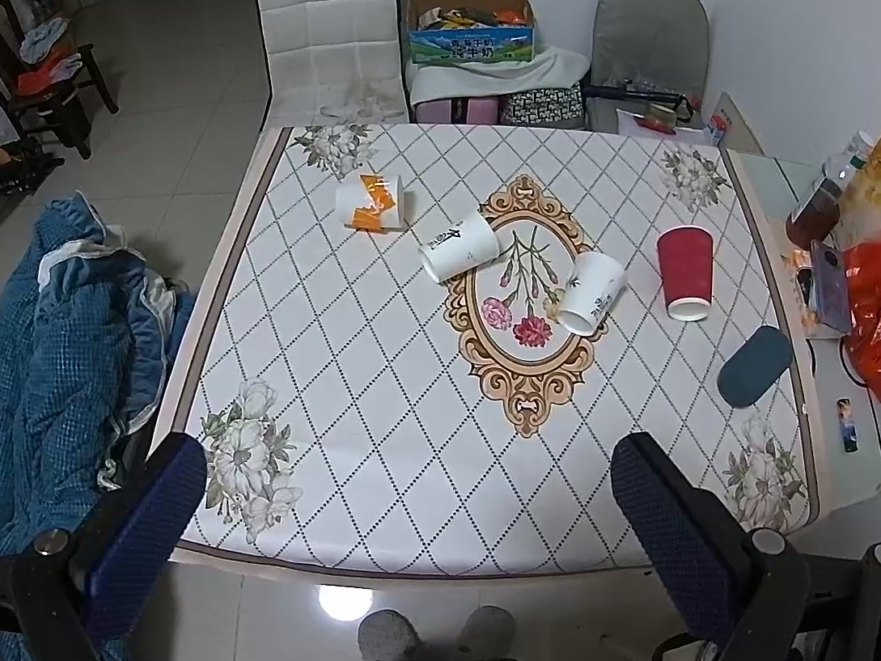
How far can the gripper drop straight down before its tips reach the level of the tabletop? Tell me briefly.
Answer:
The tips are 43.5 cm up.
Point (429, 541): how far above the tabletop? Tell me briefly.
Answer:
Its height is 0.0 cm.
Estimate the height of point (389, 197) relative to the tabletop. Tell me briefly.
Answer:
Its height is 7.0 cm.
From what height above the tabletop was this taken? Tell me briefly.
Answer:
It's 56.3 cm up.
